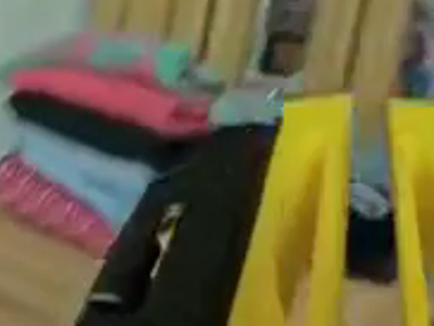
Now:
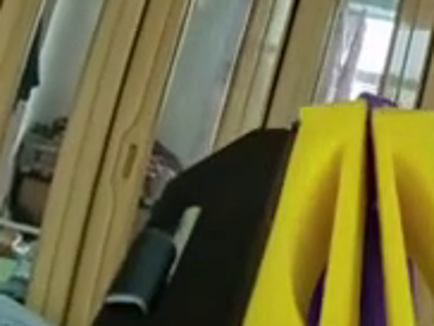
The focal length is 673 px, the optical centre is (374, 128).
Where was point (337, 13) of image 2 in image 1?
out of view
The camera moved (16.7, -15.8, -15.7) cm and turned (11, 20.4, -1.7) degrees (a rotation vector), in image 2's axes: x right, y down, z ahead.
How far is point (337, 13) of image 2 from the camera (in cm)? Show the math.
Match in image 1: out of view, so can't triangulate
Estimated depth ≈ 200.3 cm
